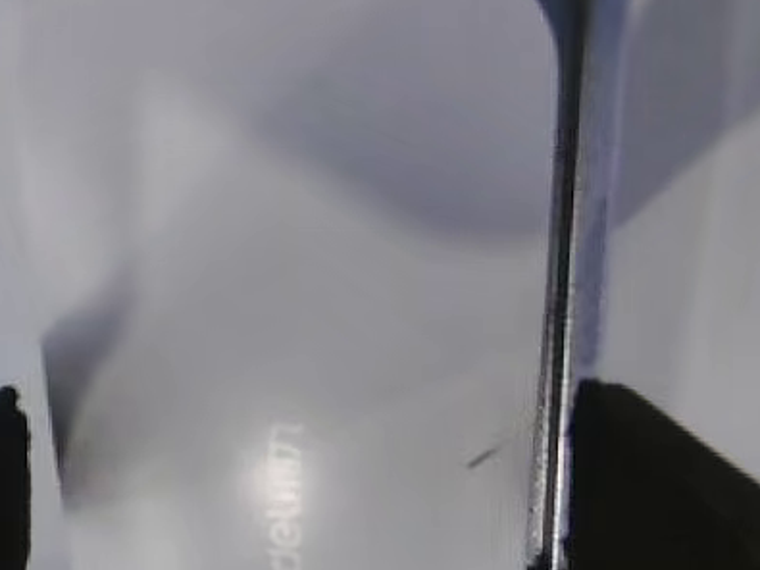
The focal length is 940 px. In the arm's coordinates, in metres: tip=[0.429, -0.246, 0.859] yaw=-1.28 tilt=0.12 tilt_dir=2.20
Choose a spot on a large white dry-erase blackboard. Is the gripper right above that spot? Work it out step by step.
Large white dry-erase blackboard: pixel (570, 205)
Going straight down, the gripper lands at: (293, 446)
Offset right in the picture: about 0.036 m
Offset up in the picture: about 0.024 m
Picture right, in the arm's axes = (cos(yaw), sin(yaw)) = (cos(-1.28), sin(-1.28)) = (0.287, -0.958)
Picture up, in the arm's axes = (-sin(yaw), cos(yaw)) = (0.958, 0.287)
Move = offset right * picture right + offset up * picture up = 0.036 * (0.287, -0.958) + 0.024 * (0.958, 0.287) = (0.033, -0.028) m
Goal = tip + move = (0.429, -0.246) + (0.033, -0.028) = (0.462, -0.274) m
Length of the move = sqrt(0.033^2 + (-0.028)^2) = 0.043 m
Lined up (within 0.02 m)? 0.043 >= 0.02, so no
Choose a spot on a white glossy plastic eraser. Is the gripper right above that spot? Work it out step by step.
White glossy plastic eraser: pixel (289, 341)
Going straight down, the gripper lands at: (293, 446)
Offset right in the picture: about 0.000 m
Offset up in the picture: about 0.017 m
Picture right, in the arm's axes = (cos(yaw), sin(yaw)) = (cos(-1.28), sin(-1.28)) = (0.287, -0.958)
Picture up, in the arm's axes = (-sin(yaw), cos(yaw)) = (0.958, 0.287)
Move = offset right * picture right + offset up * picture up = 0.000 * (0.287, -0.958) + 0.017 * (0.958, 0.287) = (0.016, 0.005) m
Goal = tip + move = (0.429, -0.246) + (0.016, 0.005) = (0.445, -0.241) m
Length of the move = sqrt(0.016^2 + 0.005^2) = 0.017 m
Lined up (within 0.02 m)? 0.017 < 0.02, so yes
